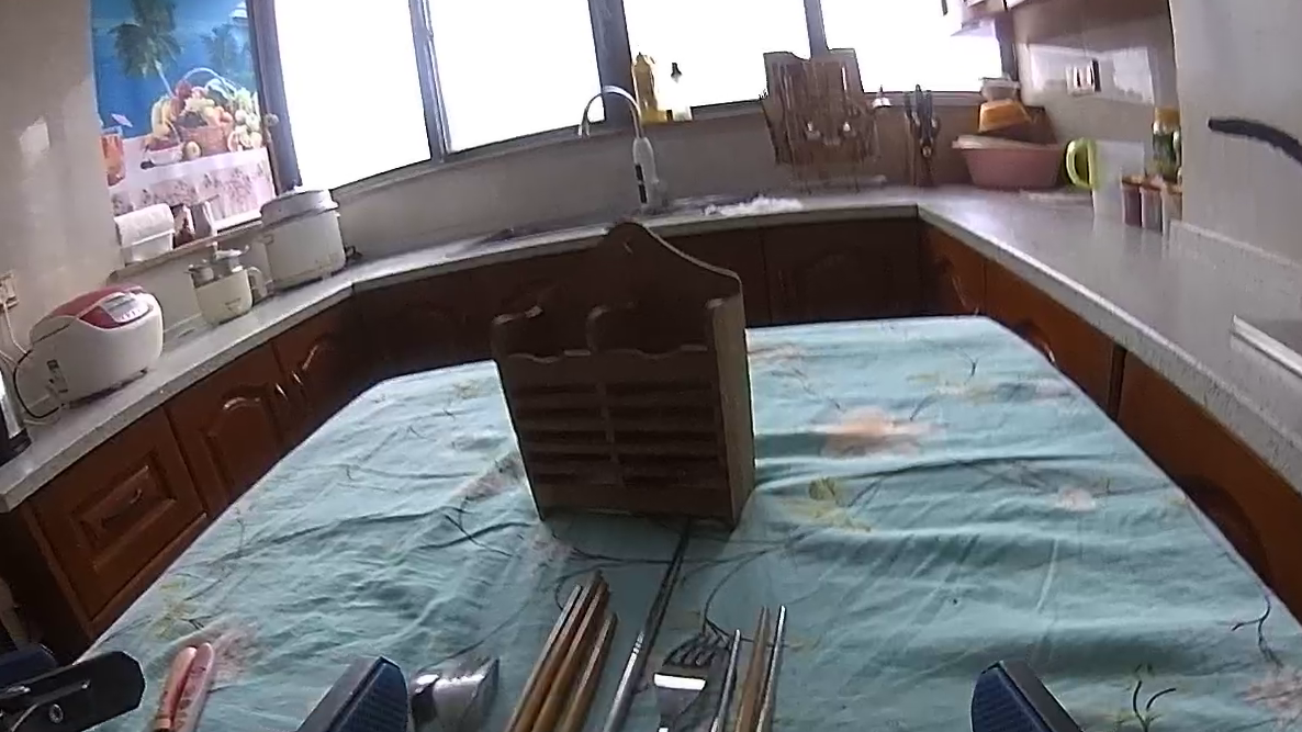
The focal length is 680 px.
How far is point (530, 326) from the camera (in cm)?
40.7
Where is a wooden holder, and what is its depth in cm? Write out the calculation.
Pixel: (626, 416)
Edges: (609, 228), (632, 517)
Apparent size = sqrt((632 - 609)**2 + (517 - 228)**2) = 290 px
Physical size ~ 17.9 cm
Distance = focal length * physical size / apparent size = 680 * 17.9 / 290 = 42.0 cm
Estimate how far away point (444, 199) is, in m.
1.958
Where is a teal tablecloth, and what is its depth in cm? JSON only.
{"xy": [950, 482], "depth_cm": 39.8}
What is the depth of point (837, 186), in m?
1.628
